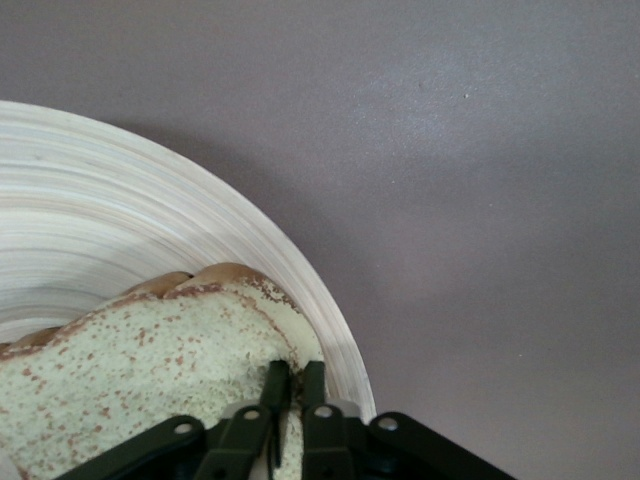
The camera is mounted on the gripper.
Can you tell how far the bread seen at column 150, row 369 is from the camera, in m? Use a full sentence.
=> In camera coordinates, the bread seen at column 150, row 369 has a depth of 0.151 meters.
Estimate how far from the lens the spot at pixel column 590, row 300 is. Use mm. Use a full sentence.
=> The camera is separated from the spot at pixel column 590, row 300 by 213 millimeters.
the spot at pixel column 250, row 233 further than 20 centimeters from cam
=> No
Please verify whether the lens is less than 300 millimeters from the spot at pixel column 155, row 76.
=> Yes
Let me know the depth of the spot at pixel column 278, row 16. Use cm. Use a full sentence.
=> The camera is separated from the spot at pixel column 278, row 16 by 18.1 centimeters.
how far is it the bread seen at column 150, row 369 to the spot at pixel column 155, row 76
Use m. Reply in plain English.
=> Straight-line distance, the bread seen at column 150, row 369 to the spot at pixel column 155, row 76: 0.131 meters.
